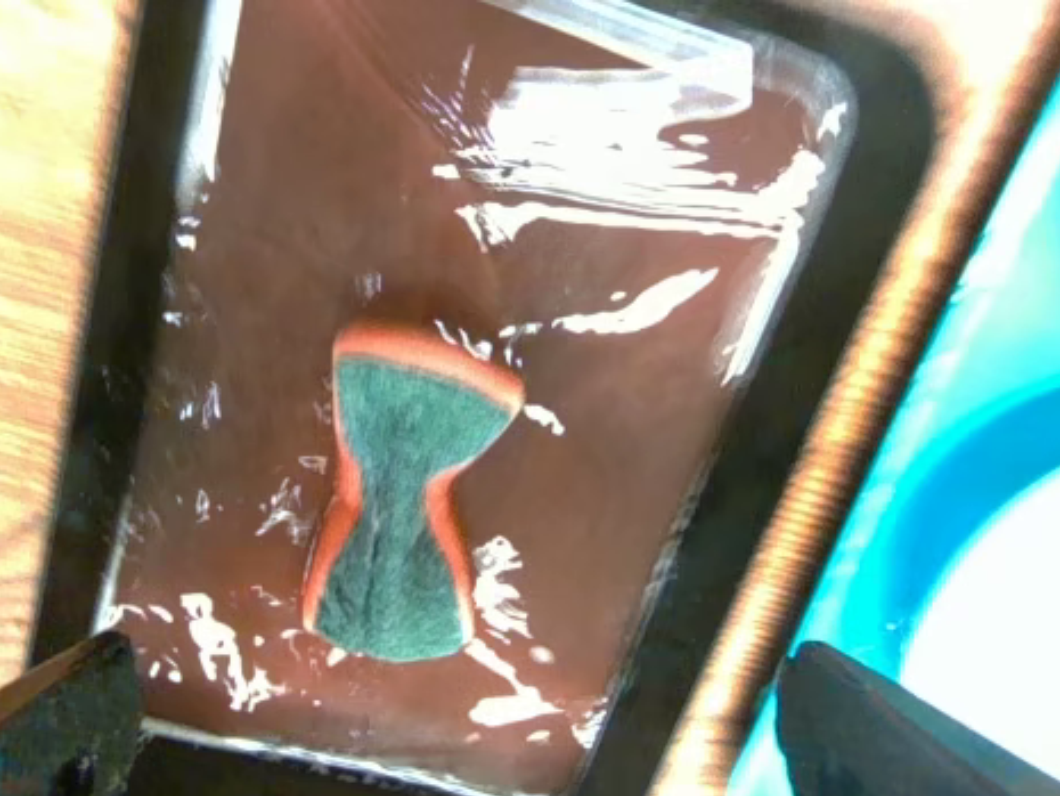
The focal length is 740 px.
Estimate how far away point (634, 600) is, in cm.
24.2
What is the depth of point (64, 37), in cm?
19.5
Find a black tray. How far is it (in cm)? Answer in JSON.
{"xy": [192, 783], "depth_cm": 24.3}
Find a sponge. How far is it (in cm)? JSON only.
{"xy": [425, 407], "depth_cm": 19.4}
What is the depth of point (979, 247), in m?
0.216
